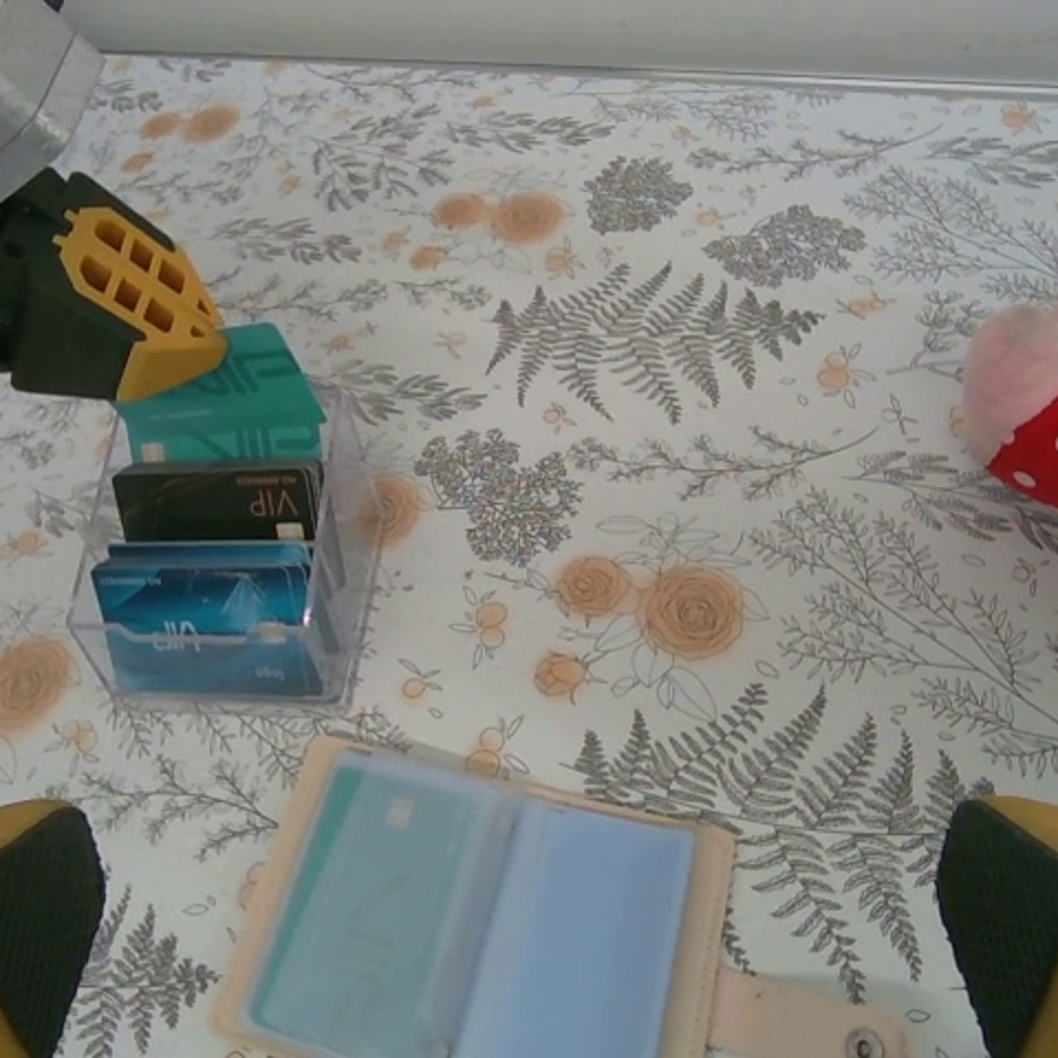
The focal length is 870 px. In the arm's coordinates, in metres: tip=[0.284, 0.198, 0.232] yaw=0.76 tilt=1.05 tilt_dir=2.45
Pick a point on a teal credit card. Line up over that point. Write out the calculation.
Teal credit card: pixel (360, 882)
Where the gripper would land: (661, 1000)
Gap right in the picture ≈ -0.100 m
Gap up in the picture ≈ 0.037 m
Picture right, in the arm's axes = (cos(yaw), sin(yaw)) = (cos(0.76), sin(0.76)) = (0.725, 0.689)
Picture up, in the arm's axes = (-sin(yaw), cos(yaw)) = (-0.689, 0.725)
Move = gap right * picture right + gap up * picture up = -0.100 * (0.725, 0.689) + 0.037 * (-0.689, 0.725) = (-0.098, -0.042) m
Target = tip + move = (0.284, 0.198) + (-0.098, -0.042) = (0.186, 0.156) m
Distance to move = sqrt((-0.098)^2 + (-0.042)^2) = 0.107 m
Lined up already (within 0.02 m)? 0.107 >= 0.02, so no
